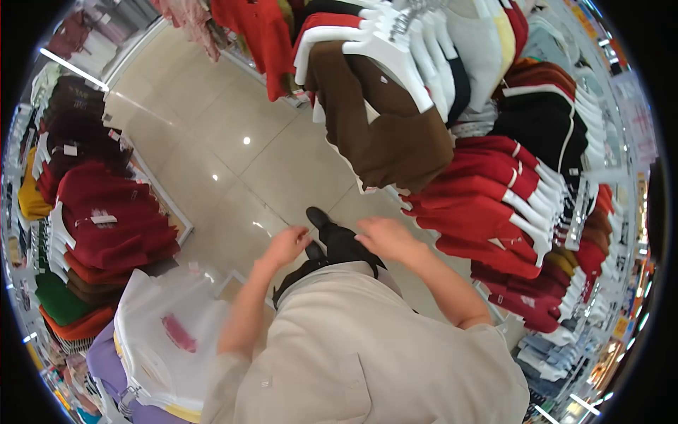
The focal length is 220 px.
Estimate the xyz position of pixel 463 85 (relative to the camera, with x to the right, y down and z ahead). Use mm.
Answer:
(308, -301, 386)

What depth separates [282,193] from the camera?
4.741 feet

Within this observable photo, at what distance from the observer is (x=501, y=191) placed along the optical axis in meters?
0.379

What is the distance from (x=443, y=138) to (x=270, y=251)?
0.424 meters

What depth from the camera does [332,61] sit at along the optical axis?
15.70 inches

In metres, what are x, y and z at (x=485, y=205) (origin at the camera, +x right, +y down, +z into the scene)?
(0.363, -0.016, 0.429)

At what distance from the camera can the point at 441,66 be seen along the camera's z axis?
355 mm

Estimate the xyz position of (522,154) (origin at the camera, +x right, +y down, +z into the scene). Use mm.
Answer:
(465, -142, 369)

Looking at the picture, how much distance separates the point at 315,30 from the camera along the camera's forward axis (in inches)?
13.89

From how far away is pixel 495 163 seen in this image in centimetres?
36.5

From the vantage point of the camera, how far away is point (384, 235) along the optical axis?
416 millimetres

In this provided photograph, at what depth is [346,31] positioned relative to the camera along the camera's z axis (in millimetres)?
320

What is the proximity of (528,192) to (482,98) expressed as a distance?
0.254 metres

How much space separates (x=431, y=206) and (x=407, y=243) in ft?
0.914

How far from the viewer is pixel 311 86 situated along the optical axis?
54.0cm
